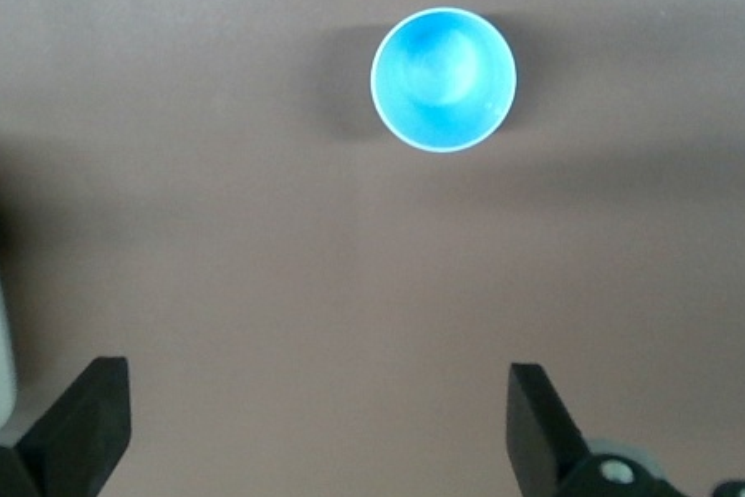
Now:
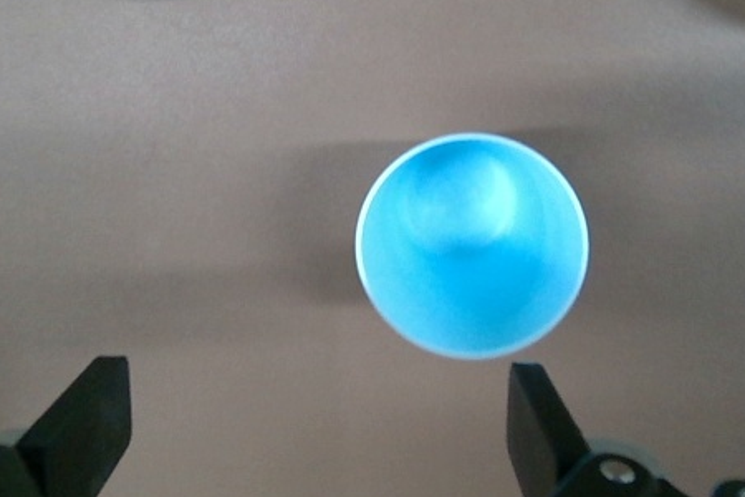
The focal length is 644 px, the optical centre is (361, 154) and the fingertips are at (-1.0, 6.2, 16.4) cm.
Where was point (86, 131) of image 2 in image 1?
[171, 21]
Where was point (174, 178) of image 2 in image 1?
[236, 54]
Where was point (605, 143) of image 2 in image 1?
[540, 23]
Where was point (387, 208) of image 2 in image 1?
[389, 68]
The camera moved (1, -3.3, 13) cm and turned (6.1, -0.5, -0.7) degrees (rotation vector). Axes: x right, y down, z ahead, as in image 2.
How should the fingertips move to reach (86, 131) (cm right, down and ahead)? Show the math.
Match in image 1: (171, 21)
Lens distortion: small
Corrected for the turn = (171, 21) rotated by (-6.1, 0.5, 0.7) degrees = (181, 89)
Disparity in x = 181 - 86 = 95 px
Pixels from centre = 181 - 361 = -180 px
Depth = (focal length × move right - pixels from centre × move ahead) / disparity = (644 × 1 - (-180) × 13) / 95 = (644 - (-2340)) / 95 = 2984 / 95 = 31.4 cm
Right of the camera = (x - centre x) × depth / focal length = (86 - 361) × 31.4 / 644 = -13.4 cm
Down from the camera = (y - centre y) × depth / focal length = (131 - 154) × 31.4 / 644 = -1.1 cm
Offset = (right, down, depth) - fingertips = (-13.4, -1.1, 31.4) - (-1.0, 6.2, 16.4) = (-12.4, -7.3, 15.0) cm
Would the fingertips close on that exact spot? no
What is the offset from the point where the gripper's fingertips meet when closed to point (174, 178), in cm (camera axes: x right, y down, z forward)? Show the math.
Match in image 1: (236, 54)
Lens distortion: small
Corrected for the turn = (236, 54) rotated by (-6.1, 0.5, 0.7) degrees = (244, 122)
Disparity in x = 244 - 174 = 70 px
Pixels from centre = 244 - 361 = -117 px
Depth = (focal length × move right - pixels from centre × move ahead) / disparity = (644 × 1 - (-117) × 13) / 70 = (644 - (-1521)) / 70 = 2165 / 70 = 30.9 cm
Right of the camera = (x - centre x) × depth / focal length = (174 - 361) × 30.9 / 644 = -9.0 cm
Down from the camera = (y - centre y) × depth / focal length = (178 - 154) × 30.9 / 644 = 1.2 cm
Offset = (right, down, depth) - fingertips = (-9.0, 1.2, 30.9) - (-1.0, 6.2, 16.4) = (-8.0, -5.0, 14.5) cm
Would the fingertips close on that exact spot? no
